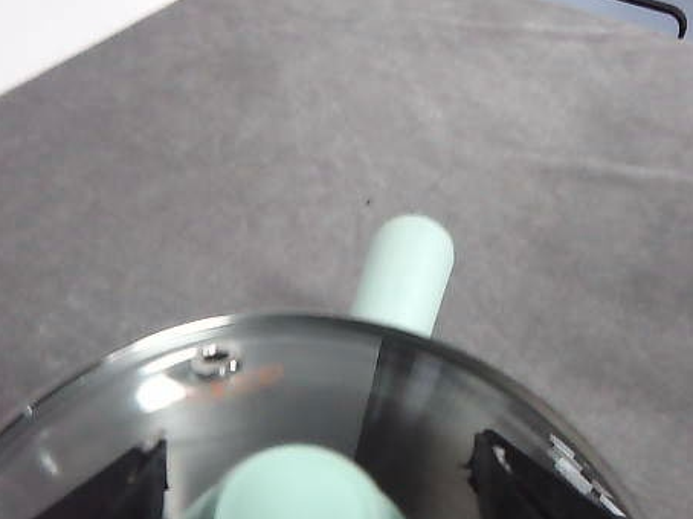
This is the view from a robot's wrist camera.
Input: Before grasping the lid located at (228, 388), does the gripper need to go left? (yes/no)
Output: Yes.
Input: Along the gripper's pointing direction, how far is the fingertip plane from the lid located at (228, 388)? Answer in inches. Leave out the unit.
Output: 2.6
